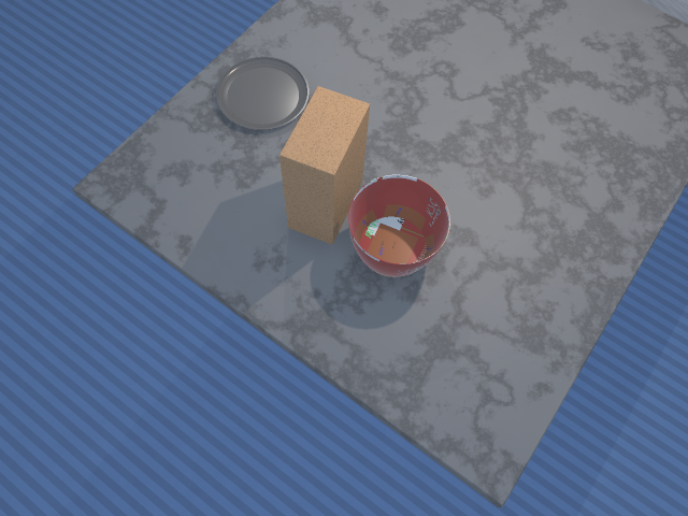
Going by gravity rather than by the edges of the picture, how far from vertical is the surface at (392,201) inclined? approximately 16°
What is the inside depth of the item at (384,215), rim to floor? approximately 10.4 cm
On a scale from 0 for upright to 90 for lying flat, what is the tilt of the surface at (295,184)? approximately 0°
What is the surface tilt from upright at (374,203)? approximately 15°
